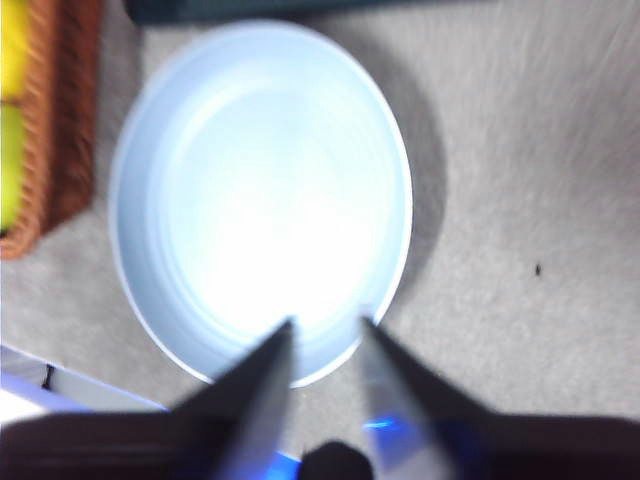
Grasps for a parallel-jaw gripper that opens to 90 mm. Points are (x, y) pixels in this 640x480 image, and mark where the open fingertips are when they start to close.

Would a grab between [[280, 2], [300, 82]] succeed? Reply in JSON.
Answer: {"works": true}

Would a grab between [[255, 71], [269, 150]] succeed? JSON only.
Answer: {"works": false, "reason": "misses"}

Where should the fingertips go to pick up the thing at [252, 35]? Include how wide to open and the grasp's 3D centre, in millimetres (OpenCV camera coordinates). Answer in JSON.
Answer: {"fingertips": [[361, 187], [451, 158]], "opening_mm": 48, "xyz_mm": [38, -33, 226]}

